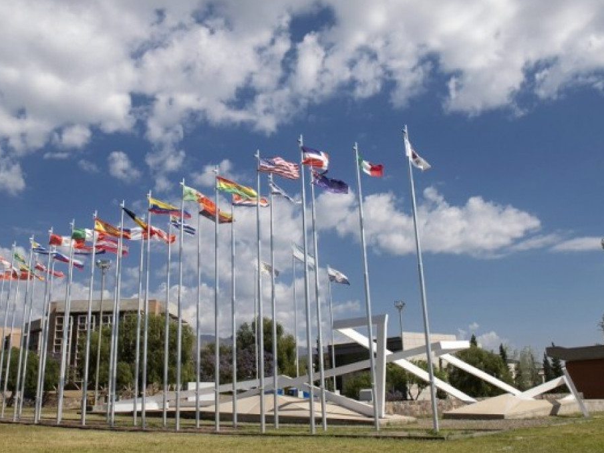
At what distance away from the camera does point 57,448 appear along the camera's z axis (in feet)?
58.6

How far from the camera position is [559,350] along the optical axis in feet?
210

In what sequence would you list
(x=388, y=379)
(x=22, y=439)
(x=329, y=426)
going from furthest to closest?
(x=388, y=379), (x=329, y=426), (x=22, y=439)

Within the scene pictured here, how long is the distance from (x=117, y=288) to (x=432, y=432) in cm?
1927

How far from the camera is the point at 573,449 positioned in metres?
15.6

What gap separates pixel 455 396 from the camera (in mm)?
41035

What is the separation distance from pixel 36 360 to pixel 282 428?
180 ft

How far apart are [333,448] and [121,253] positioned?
20.1 meters

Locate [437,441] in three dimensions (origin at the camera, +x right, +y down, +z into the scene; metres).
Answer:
(4.01, 6.42, 18.29)

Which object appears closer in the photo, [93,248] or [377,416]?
[377,416]

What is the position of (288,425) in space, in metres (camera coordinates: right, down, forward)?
(-0.69, 9.71, 29.56)

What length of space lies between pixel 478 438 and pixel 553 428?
5118mm

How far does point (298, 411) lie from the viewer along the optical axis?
32798mm

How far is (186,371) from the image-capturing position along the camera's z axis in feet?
223

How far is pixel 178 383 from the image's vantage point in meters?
28.4

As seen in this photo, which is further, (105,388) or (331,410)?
(105,388)

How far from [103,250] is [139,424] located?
978cm

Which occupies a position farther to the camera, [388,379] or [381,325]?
[388,379]

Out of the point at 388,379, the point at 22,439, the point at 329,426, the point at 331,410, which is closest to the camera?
the point at 22,439

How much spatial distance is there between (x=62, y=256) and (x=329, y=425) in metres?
19.6

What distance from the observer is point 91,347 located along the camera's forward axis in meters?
70.1

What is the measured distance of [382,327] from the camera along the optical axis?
3148 cm

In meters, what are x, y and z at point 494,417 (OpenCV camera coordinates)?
(9.48, 9.45, 30.55)
